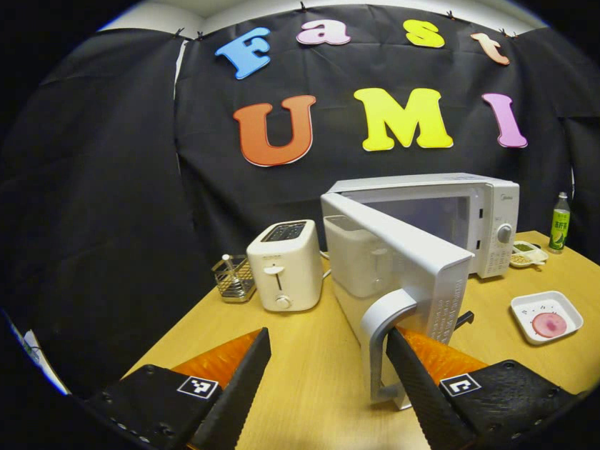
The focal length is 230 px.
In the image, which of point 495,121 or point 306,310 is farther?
point 495,121

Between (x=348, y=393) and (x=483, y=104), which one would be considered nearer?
(x=348, y=393)

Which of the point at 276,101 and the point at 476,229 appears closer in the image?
the point at 476,229

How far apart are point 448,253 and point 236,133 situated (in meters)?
0.866

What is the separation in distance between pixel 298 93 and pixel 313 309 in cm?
82.2

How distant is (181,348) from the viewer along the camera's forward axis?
348 millimetres

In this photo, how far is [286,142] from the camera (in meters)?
0.780

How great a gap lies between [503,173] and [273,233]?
91.2 centimetres

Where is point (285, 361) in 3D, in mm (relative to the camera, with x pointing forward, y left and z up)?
(305, 32, -246)

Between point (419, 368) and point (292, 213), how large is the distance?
0.763 meters

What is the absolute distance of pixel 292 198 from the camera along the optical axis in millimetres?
814

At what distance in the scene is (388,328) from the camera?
12.1cm

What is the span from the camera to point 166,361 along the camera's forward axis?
1.011 ft

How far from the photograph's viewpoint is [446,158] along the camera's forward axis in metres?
0.695

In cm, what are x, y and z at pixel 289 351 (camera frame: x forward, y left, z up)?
(32.8, 2.5, -23.7)

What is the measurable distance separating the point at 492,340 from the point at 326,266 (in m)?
0.467

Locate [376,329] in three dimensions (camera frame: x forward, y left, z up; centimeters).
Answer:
(12.3, -4.6, -7.4)

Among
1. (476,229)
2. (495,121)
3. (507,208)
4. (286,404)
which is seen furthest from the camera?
(495,121)

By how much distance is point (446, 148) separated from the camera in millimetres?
687

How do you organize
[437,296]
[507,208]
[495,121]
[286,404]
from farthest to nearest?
[495,121], [507,208], [286,404], [437,296]

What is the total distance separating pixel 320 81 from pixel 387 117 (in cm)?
30.4

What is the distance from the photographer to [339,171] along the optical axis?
2.554ft

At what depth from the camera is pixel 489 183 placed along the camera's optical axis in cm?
33.1
